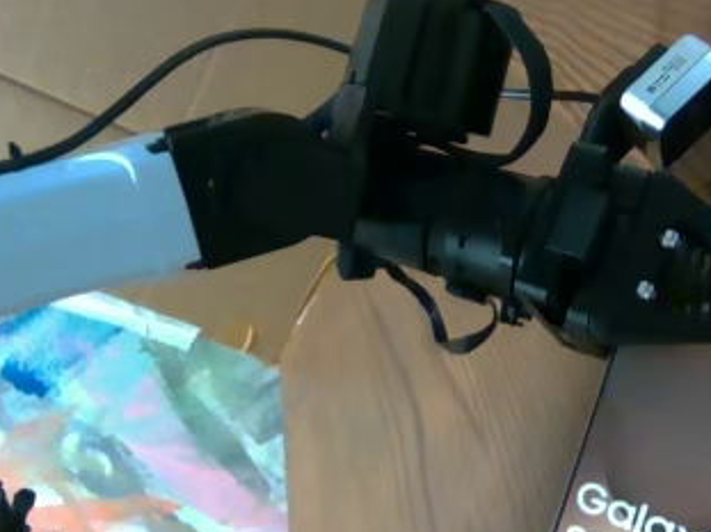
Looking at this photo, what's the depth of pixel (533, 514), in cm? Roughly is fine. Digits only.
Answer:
40
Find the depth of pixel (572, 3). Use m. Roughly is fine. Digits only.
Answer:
0.58
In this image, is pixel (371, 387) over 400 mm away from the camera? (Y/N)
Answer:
Y
